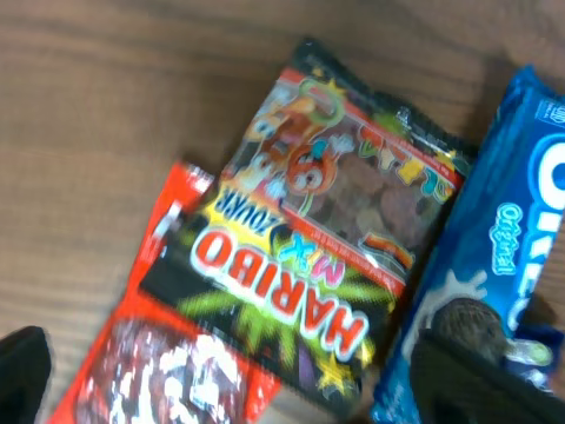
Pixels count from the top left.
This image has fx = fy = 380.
<question>When the blue Oreo pack at x=512, y=254 and the Haribo packet at x=319, y=236 are slid together sideways, which edge of the Haribo packet at x=319, y=236 makes contact, left or right?</question>
<answer>right</answer>
<question>From the camera's view, which of the two is not the leftmost: the red packet at x=188, y=371 or the blue Oreo pack at x=512, y=254?</question>
<answer>the blue Oreo pack</answer>
<question>If you index the photo as a matrix with rows counted from the top, does the red packet at x=188, y=371 sit in a later row than the Haribo packet at x=319, y=236?</question>
<answer>yes</answer>
<question>Would a block dropped immediately to the image-left of the Haribo packet at x=319, y=236 crowd the space between the Haribo packet at x=319, y=236 and the red packet at x=188, y=371?</question>
<answer>yes</answer>
